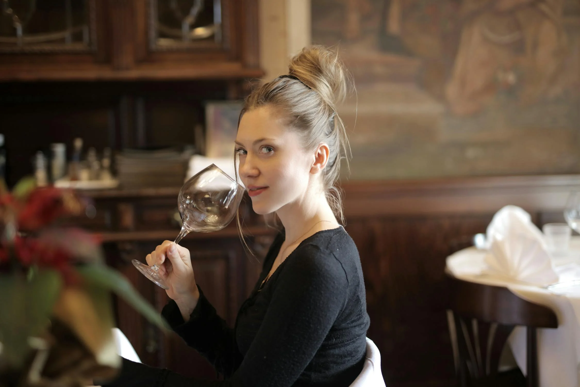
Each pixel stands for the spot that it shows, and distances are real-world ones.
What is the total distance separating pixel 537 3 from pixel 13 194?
2.74 meters

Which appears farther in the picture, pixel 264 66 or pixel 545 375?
pixel 264 66

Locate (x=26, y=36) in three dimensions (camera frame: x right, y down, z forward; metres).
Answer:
(-1.03, -0.61, 2.20)

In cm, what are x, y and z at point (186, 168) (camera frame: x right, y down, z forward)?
(-42, -10, 226)

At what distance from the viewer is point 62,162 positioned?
2.41 m

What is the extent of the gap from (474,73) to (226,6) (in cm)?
124

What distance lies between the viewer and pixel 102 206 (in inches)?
86.6

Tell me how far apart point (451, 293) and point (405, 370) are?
1.09 metres

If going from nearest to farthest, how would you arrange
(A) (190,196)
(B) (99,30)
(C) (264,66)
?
1. (A) (190,196)
2. (B) (99,30)
3. (C) (264,66)

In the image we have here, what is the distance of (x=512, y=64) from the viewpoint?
2707 millimetres

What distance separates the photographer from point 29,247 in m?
0.48

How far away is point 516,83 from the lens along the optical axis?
2.72 meters

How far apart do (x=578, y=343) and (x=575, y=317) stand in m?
0.07

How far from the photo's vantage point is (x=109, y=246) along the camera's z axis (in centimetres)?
222

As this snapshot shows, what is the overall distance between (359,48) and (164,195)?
45.3 inches

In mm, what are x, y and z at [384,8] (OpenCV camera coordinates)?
(443, -861, 2623)

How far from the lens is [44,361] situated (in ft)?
1.62

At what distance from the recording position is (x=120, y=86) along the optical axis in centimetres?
251

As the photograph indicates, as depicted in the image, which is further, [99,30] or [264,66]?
[264,66]

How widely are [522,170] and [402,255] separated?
0.74 m

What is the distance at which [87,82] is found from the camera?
2.50 m

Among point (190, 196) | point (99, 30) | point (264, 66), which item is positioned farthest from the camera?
point (264, 66)

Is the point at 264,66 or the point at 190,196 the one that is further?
the point at 264,66
